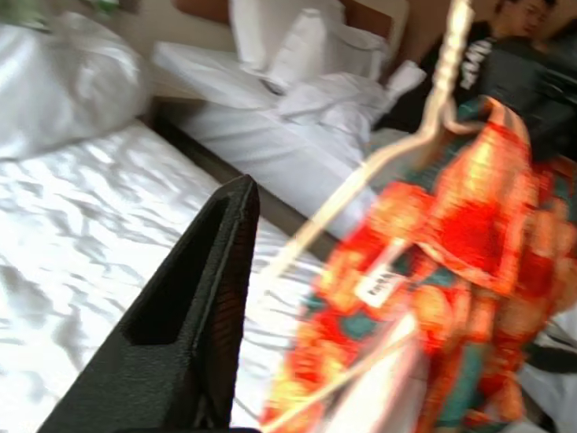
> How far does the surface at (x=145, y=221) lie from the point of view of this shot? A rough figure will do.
34 inches
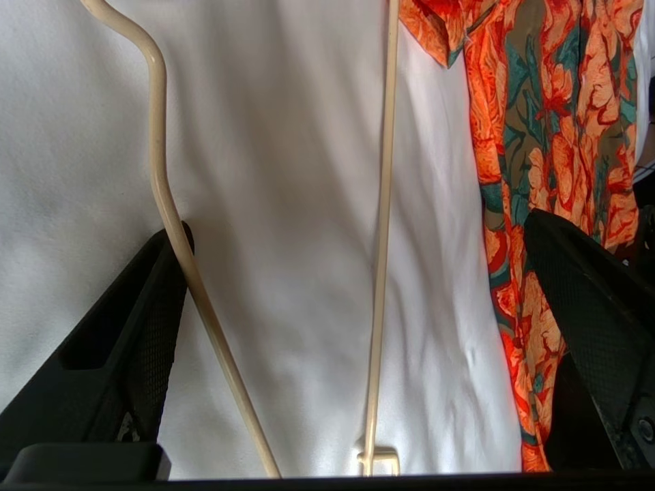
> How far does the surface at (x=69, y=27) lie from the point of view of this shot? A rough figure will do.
4 inches
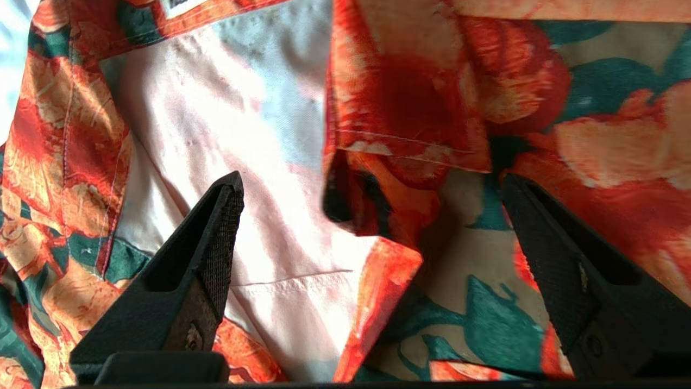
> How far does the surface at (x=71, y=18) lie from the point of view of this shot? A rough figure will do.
7 inches
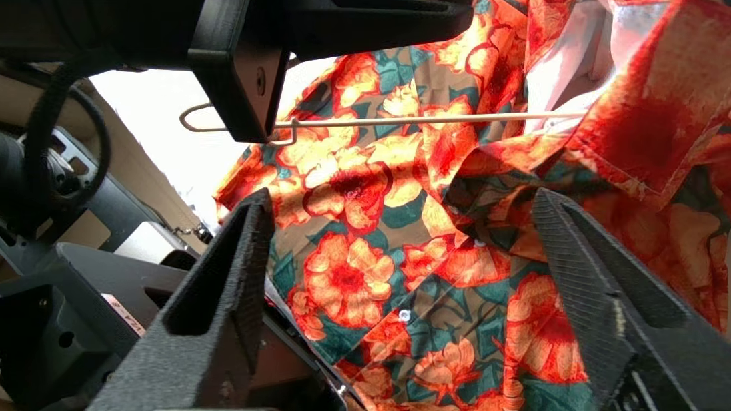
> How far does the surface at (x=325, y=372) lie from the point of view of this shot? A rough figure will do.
19 inches
